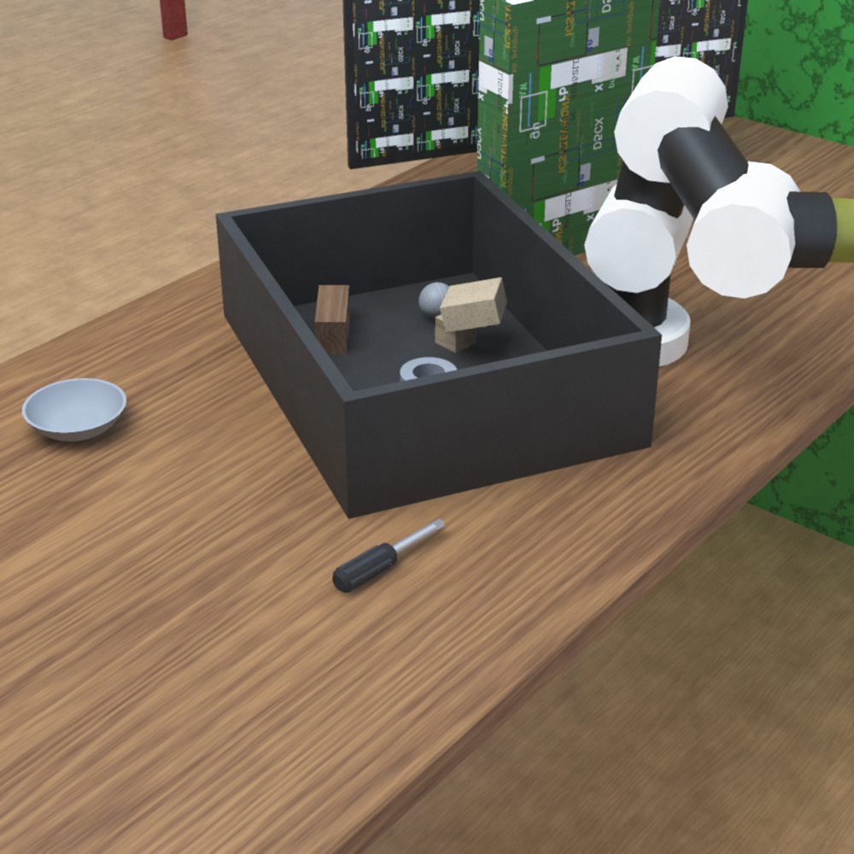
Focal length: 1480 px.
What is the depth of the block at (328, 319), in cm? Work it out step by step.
Actual size ≈ 3.4 cm
Endpoints: (315, 319), (348, 319)
Size in pixels = 348 − 315 = 33 px
Depth = focal length × actual size ÷ size in pixels = 1480 × 3.4 ÷ 33 = 152.5 cm
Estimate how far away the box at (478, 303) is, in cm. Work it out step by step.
Actual size ≈ 6.9 cm
Endpoints: (441, 310), (506, 299)
Size in pixels = √((506 − 441)² + (310 − 299)²) = 66 px
Depth = focal length × actual size ÷ size in pixels = 1480 × 6.9 ÷ 66 = 154.7 cm
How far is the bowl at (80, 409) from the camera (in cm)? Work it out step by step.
Actual size ≈ 9.2 cm
Endpoints: (22, 409), (122, 409)
Size in pixels = 122 − 22 = 100 px
Depth = focal length × actual size ÷ size in pixels = 1480 × 9.2 ÷ 100 = 136.2 cm
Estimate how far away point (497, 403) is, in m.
1.28
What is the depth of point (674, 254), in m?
1.43
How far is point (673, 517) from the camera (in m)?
1.29
